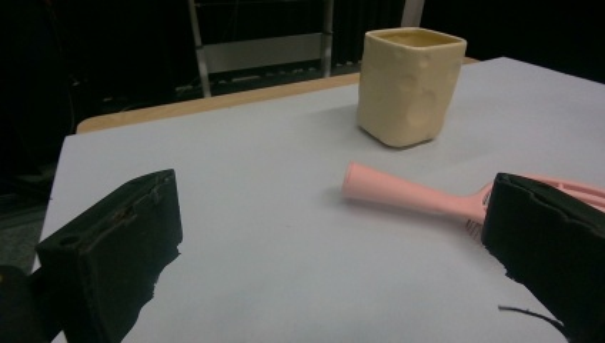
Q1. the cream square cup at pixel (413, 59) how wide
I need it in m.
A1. I'd put it at 0.097 meters.

